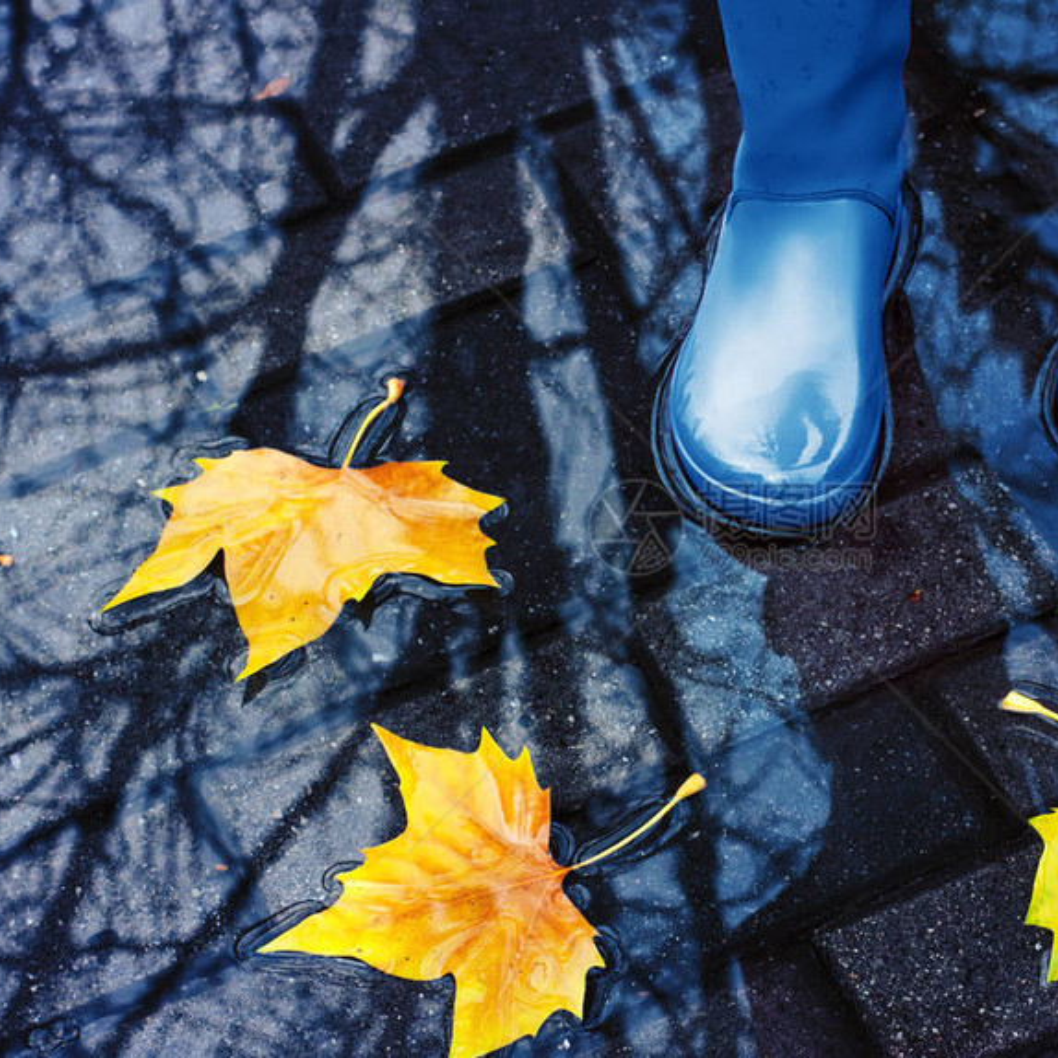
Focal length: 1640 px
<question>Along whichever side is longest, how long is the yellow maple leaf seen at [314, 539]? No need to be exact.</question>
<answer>18 centimeters</answer>
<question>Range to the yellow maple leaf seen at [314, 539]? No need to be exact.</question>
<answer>70 centimeters</answer>
